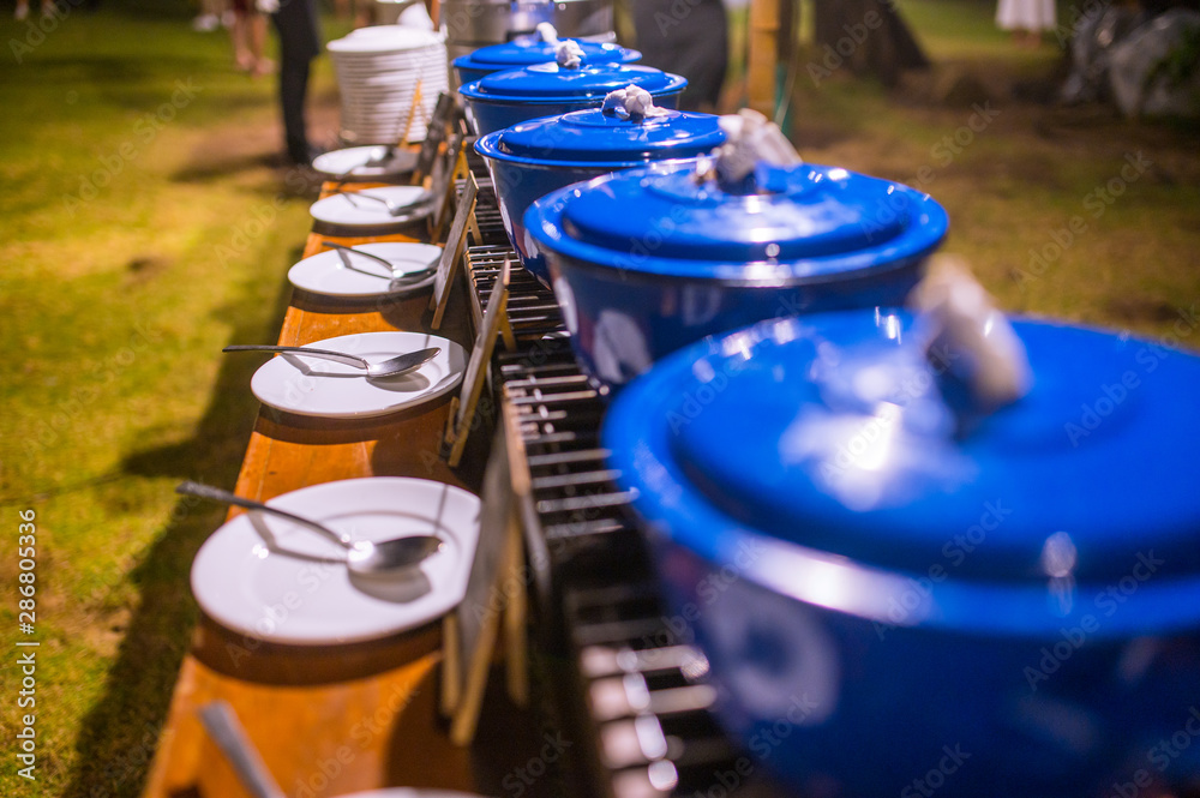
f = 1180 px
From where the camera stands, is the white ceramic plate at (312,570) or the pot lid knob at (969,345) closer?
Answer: the pot lid knob
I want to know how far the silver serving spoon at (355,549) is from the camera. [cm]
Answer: 98cm
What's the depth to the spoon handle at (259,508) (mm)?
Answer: 997mm
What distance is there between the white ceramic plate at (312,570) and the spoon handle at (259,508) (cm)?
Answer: 8cm
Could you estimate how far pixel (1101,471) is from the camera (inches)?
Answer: 25in
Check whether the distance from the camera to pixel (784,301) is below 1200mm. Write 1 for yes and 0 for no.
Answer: 1
